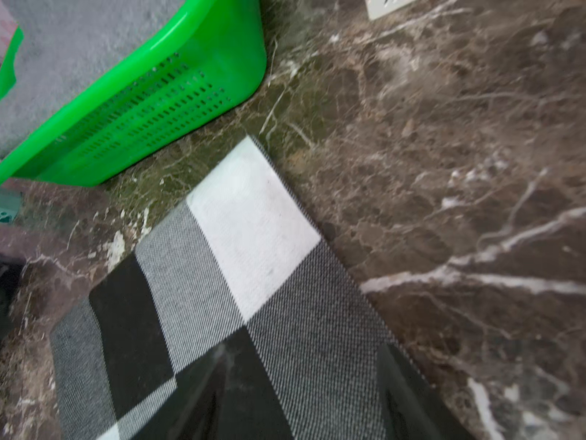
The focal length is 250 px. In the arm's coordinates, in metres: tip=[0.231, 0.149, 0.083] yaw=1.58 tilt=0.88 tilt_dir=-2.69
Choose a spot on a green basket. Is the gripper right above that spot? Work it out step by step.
Green basket: pixel (196, 69)
Spot straight below the gripper: (344, 342)
Gap right in the picture: about -0.089 m
Gap up in the picture: about 0.178 m
Picture right, in the arm's axes = (cos(yaw), sin(yaw)) = (cos(1.58), sin(1.58)) = (-0.009, 1.000)
Picture up, in the arm's axes = (-sin(yaw), cos(yaw)) = (-1.000, -0.009)
Move = gap right * picture right + gap up * picture up = -0.089 * (-0.009, 1.000) + 0.178 * (-1.000, -0.009) = (-0.177, -0.091) m
Goal = tip + move = (0.231, 0.149) + (-0.177, -0.091) = (0.054, 0.058) m
Distance to move = sqrt((-0.177)^2 + (-0.091)^2) = 0.199 m
Lined up (within 0.02 m)? 0.199 >= 0.02, so no
